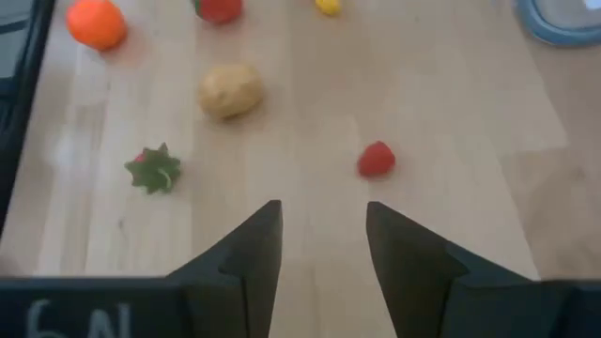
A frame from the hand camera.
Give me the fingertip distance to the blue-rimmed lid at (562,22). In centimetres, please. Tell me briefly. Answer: About 25.9 centimetres.
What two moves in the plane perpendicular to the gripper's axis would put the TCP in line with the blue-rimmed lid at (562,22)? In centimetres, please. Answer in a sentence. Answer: Move 18.9 centimetres to the right and 7.9 centimetres up.
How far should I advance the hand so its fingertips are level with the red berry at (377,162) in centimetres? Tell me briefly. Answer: Around 10.7 centimetres to go.
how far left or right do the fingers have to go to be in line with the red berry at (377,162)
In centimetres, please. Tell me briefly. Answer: 4.4 centimetres to the right or so.
